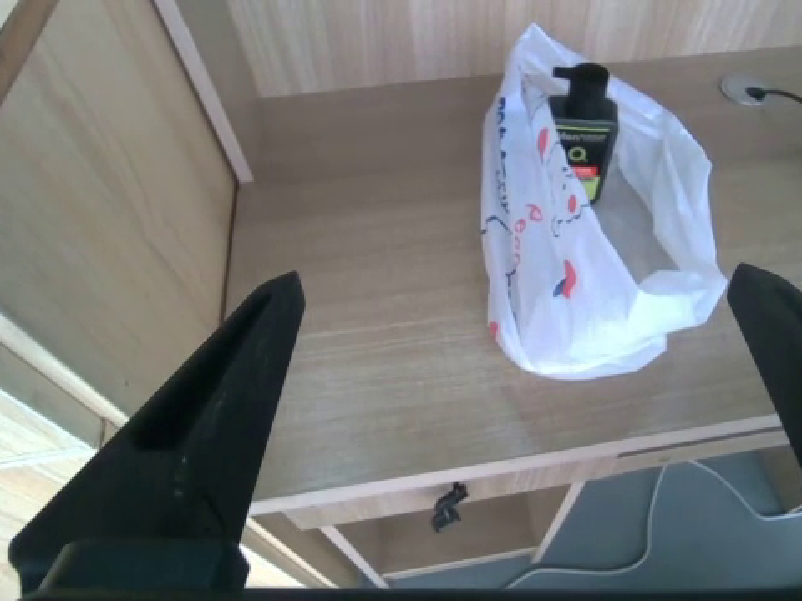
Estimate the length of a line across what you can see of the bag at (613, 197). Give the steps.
Actual size ~ 20.0 cm
Opposite edges: (481, 208), (706, 190)
Size in the image = sqrt((706 - 481)**2 + (208 - 190)**2) = 226 px
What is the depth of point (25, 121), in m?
0.249
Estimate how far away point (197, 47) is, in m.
0.438
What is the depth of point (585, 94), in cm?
43.5
